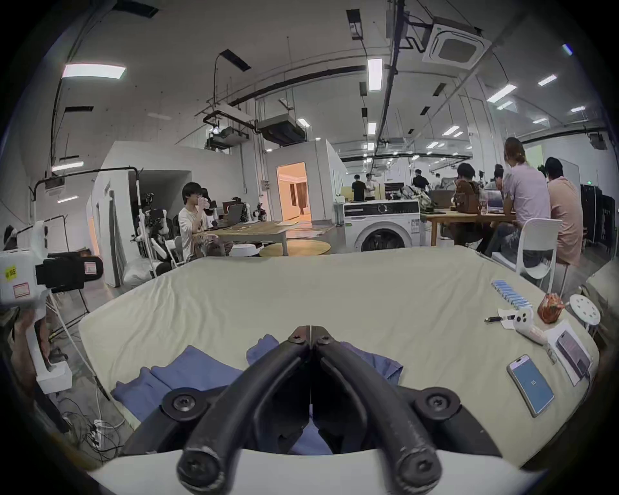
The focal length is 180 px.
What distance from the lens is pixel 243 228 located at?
1.550 meters

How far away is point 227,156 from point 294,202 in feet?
9.725

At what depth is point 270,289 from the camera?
27.93 inches

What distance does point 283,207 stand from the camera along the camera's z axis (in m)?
6.628

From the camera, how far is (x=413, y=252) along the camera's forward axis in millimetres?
926

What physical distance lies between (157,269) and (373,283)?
302.3 centimetres

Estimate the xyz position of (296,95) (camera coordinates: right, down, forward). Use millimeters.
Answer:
(-474, -5595, 5198)

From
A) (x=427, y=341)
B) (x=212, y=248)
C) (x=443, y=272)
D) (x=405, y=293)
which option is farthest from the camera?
(x=212, y=248)

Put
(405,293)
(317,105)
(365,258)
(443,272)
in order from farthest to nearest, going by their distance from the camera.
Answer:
(317,105), (365,258), (443,272), (405,293)

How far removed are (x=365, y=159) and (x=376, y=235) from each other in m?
7.200

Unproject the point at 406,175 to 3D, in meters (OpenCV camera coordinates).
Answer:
(4.193, -3.131, 6.801)

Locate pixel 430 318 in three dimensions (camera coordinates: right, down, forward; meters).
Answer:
(0.315, 0.184, 0.388)

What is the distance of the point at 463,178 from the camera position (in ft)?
4.648

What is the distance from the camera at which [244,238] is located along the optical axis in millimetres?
1364

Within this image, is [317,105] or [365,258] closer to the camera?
[365,258]

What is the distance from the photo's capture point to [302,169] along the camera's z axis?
626.3 centimetres

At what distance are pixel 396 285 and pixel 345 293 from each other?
191 mm

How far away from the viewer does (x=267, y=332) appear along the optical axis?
446 mm

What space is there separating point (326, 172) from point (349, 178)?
6.828 ft

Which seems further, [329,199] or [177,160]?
[329,199]

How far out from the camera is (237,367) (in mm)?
325

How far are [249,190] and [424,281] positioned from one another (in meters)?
6.295

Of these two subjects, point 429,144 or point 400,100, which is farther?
point 429,144
